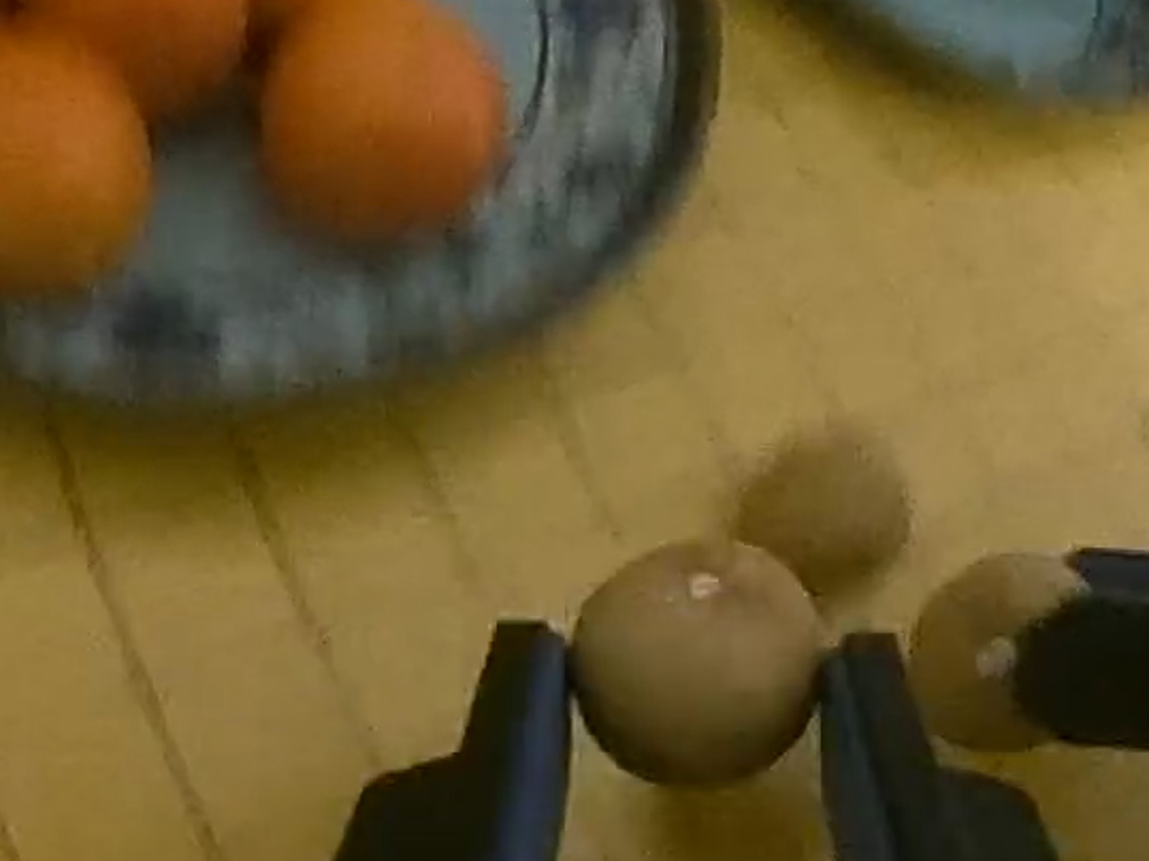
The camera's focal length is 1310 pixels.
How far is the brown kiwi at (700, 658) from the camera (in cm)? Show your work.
Real size ≈ 2.3 cm
Endpoints: (700, 542), (700, 787)
Apparent size = 787 − 542 = 245 px
Distance = focal length × real size / apparent size = 1310 × 2.3 / 245 = 12.3 cm
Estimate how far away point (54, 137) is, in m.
0.143
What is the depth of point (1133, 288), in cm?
27.2
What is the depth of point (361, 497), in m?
0.174
